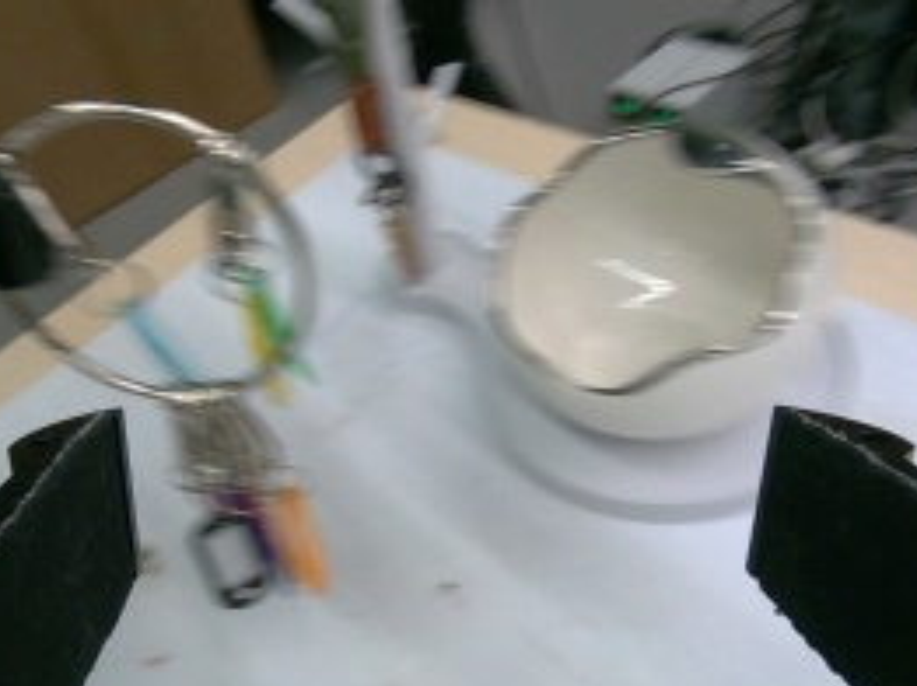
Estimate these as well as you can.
Let's figure out how wide the glossy eggshell bowl is. (in meters) No need to be exact.
=> 0.13
